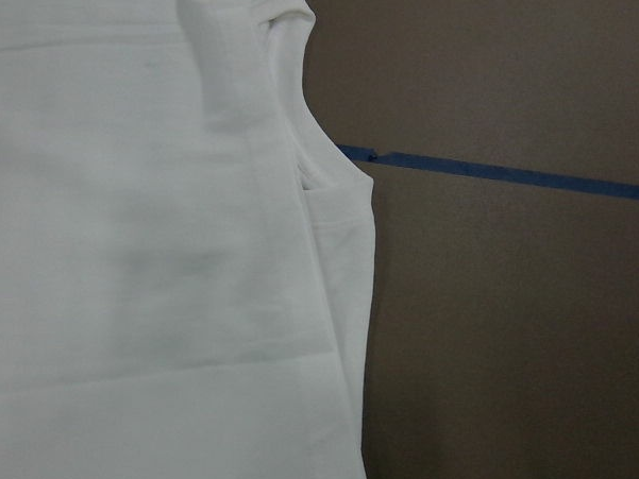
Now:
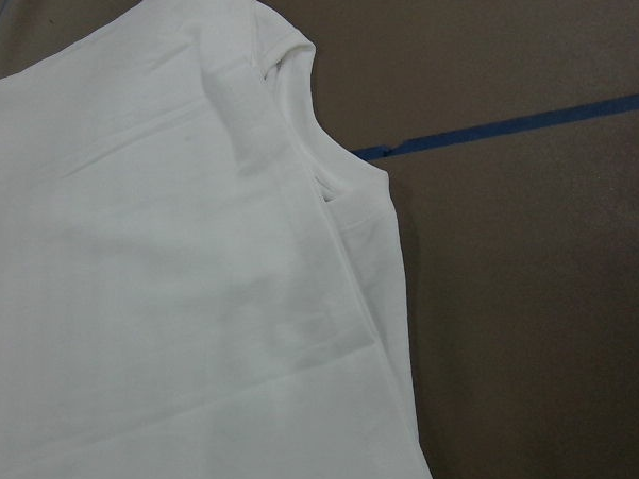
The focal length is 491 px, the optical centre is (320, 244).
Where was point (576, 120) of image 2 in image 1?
[550, 186]
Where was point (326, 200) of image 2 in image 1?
[304, 188]
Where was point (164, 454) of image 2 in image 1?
[62, 426]
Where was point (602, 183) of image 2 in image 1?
[562, 251]
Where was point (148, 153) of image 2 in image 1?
[95, 65]
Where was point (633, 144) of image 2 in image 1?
[592, 224]
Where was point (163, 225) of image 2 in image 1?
[102, 157]
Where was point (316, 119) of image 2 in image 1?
[304, 98]
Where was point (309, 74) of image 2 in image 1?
[304, 47]
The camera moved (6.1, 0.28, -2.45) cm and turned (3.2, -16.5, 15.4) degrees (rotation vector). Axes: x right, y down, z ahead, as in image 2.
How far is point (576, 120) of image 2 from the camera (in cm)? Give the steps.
In image 1: (550, 186)
Lens distortion: small
Without the rotation = (550, 186) rotated by (-3.2, 16.5, -15.4) degrees = (723, 113)
Parallax in x = 723 - 576 = 147 px
Pixels from centre = 723 - 320 = 403 px
Depth = (focal length * move right - pixels from centre * move ahead) / parallax = (491 * 6.1 - 403 * (-2.45)) / 147 = (2995.1 - (-987.35)) / 147 = 3982.45 / 147 = 27.1 cm
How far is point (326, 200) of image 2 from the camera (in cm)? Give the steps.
In image 1: (304, 188)
Lens distortion: small
Without the rotation = (304, 188) rotated by (-3.2, 16.5, -15.4) degrees = (435, 201)
Parallax in x = 435 - 326 = 109 px
Pixels from centre = 435 - 320 = 115 px
Depth = (focal length * move right - pixels from centre * move ahead) / parallax = (491 * 6.1 - 115 * (-2.45)) / 109 = (2995.1 - (-281.75)) / 109 = 3276.85 / 109 = 30.1 cm
